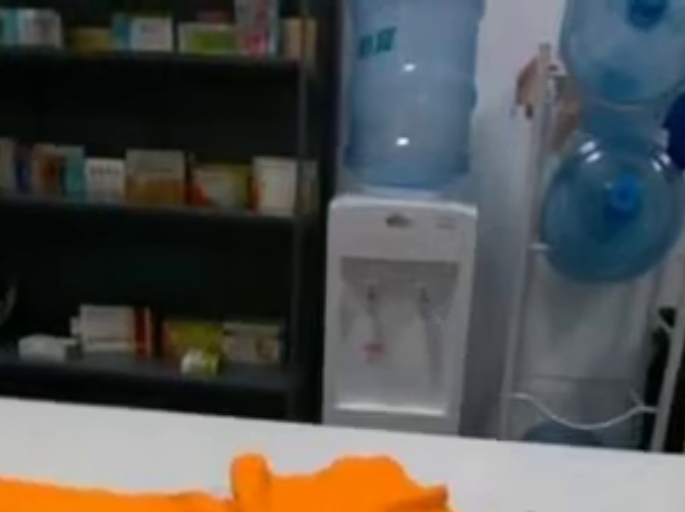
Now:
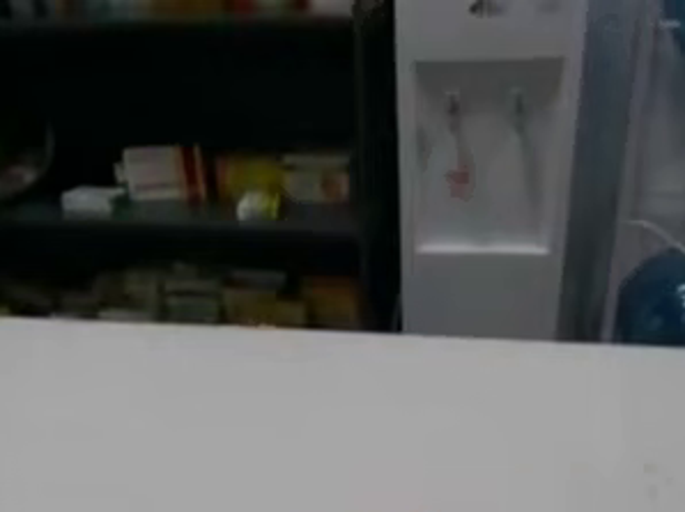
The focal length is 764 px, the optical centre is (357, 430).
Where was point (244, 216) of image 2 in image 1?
[187, 370]
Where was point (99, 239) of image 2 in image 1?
[53, 381]
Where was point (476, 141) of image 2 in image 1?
[389, 321]
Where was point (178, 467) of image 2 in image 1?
[189, 487]
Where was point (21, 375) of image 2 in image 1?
[66, 435]
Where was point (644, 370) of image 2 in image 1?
[492, 451]
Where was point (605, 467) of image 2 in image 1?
[463, 496]
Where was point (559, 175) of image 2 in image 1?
[455, 352]
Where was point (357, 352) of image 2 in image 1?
[305, 433]
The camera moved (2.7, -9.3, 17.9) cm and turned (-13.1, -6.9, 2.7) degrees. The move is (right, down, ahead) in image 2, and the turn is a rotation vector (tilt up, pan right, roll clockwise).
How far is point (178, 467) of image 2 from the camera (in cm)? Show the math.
Same point in image 1: (189, 487)
Lens distortion: small
With the camera's turn undone = (189, 487) rotated by (13.1, 6.9, -2.7) degrees = (282, 317)
Parallax in y = 317 - 467 = -150 px
Pixels from centre = 317 - 430 = -113 px
Depth = (focal length · move down - pixels from centre · move ahead) / parallax = (764 · (-9.3) - (-113) · 17.9) / (-150) = (-7105.2 - (-2022.7)) / (-150) = -5082.5 / (-150) = 33.9 cm
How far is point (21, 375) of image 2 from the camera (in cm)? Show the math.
Same point in image 1: (66, 435)
Lens distortion: small
With the camera's turn undone = (66, 435) rotated by (13.1, 6.9, -2.7) degrees = (159, 272)
Parallax in x = 159 - 21 = 138 px
Pixels from centre = 159 - 357 = -198 px
Depth = (focal length · move right - pixels from centre · move ahead) / parallax = (764 · 2.7 - (-198) · 17.9) / 138 = (2062.8 - (-3544.2)) / 138 = 5607 / 138 = 40.6 cm
